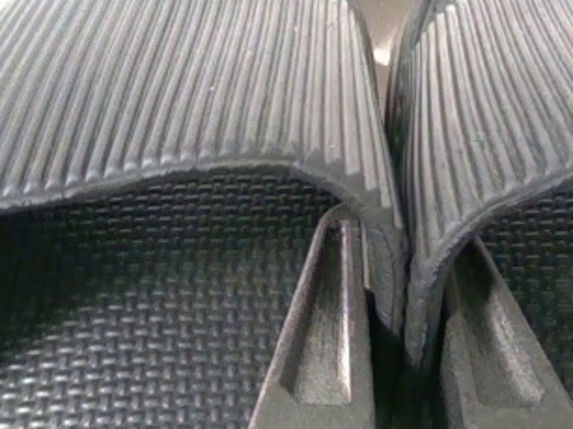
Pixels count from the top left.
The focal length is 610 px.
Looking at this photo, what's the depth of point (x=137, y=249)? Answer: Approx. 0.157 m
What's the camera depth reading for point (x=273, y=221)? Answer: Approx. 0.154 m
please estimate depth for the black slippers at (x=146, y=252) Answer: Approx. 0.156 m
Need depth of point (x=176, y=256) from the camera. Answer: Approx. 0.155 m
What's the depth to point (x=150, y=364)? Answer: Approx. 0.141 m
